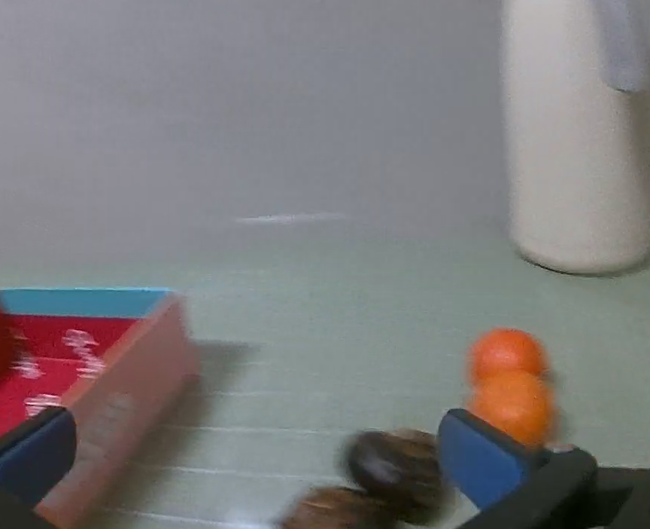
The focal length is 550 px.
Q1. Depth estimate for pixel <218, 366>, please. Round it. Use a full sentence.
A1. The distance between the lens and pixel <218, 366> is 0.37 m.

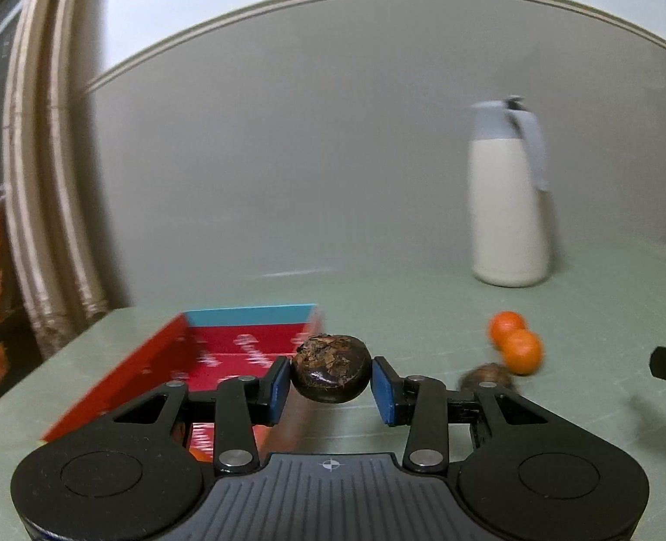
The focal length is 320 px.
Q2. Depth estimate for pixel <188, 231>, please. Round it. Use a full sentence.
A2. The distance between the lens and pixel <188, 231> is 0.61 m.

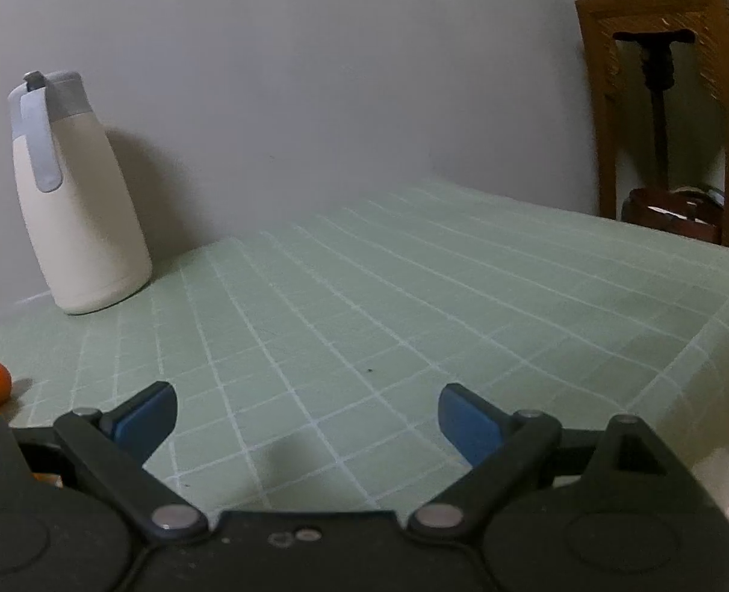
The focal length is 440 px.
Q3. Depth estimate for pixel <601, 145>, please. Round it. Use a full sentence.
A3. The distance between the lens and pixel <601, 145> is 0.80 m.

